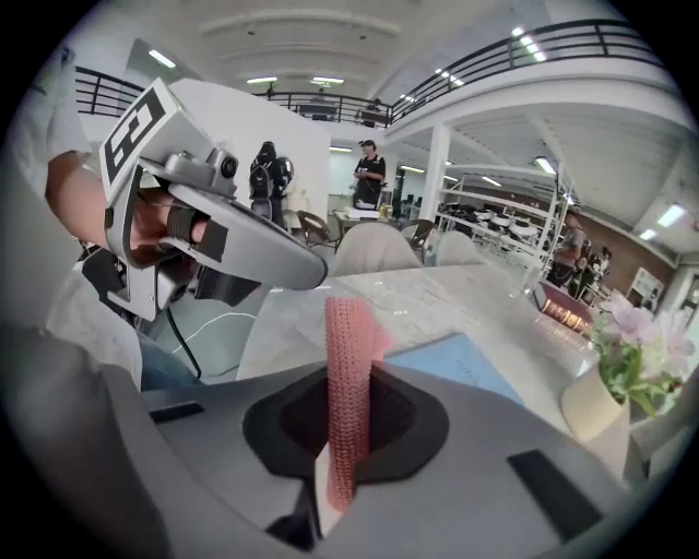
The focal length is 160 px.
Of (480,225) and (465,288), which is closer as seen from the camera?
(465,288)

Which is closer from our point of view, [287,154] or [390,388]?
[390,388]

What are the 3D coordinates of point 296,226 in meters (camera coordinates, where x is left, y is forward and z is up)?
(1.168, 3.239, 1.060)

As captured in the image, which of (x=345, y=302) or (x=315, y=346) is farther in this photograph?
(x=315, y=346)

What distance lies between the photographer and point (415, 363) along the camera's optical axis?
197 mm

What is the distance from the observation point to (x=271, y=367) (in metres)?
0.18

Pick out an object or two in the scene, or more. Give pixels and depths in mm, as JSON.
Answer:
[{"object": "notebook", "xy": [465, 370], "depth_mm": 182}, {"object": "cloth", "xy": [346, 360], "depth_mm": 75}]

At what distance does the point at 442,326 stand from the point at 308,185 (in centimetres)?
345.0

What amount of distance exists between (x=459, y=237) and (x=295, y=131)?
3.46m

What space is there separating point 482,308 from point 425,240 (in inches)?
74.56

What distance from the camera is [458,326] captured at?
0.884ft

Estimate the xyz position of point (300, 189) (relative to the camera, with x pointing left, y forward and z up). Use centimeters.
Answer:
(101.5, 291.9, 172.5)

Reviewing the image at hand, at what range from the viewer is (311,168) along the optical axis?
2.84 meters

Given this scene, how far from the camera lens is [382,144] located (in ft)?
12.38

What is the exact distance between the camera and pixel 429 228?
1.92 meters

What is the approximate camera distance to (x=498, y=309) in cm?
32.0

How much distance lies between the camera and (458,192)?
2.15 meters

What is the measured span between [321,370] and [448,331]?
0.26 meters
